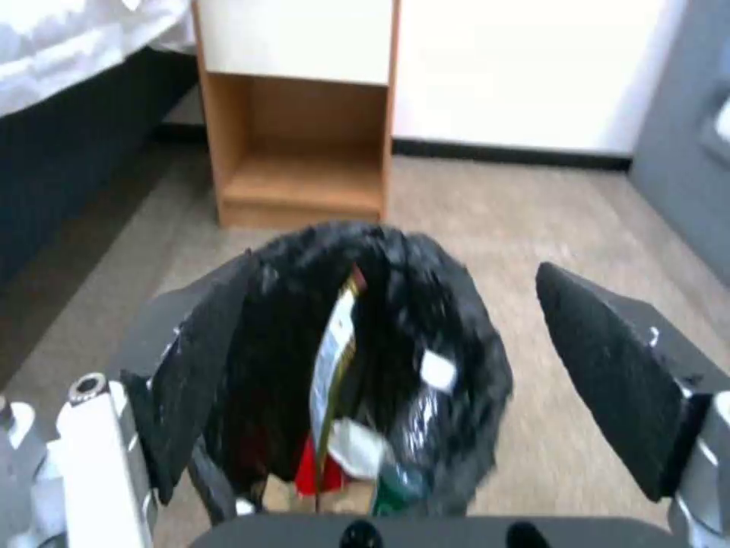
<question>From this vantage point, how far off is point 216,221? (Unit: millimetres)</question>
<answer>922 millimetres</answer>
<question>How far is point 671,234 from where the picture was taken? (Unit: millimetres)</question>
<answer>1010 millimetres</answer>
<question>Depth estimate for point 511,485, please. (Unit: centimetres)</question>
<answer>53.6 centimetres</answer>
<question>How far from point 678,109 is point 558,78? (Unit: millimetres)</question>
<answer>314 millimetres</answer>
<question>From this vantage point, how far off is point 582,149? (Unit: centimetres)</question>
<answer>121.3 centimetres</answer>
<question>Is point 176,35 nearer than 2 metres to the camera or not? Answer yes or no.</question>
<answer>Yes</answer>
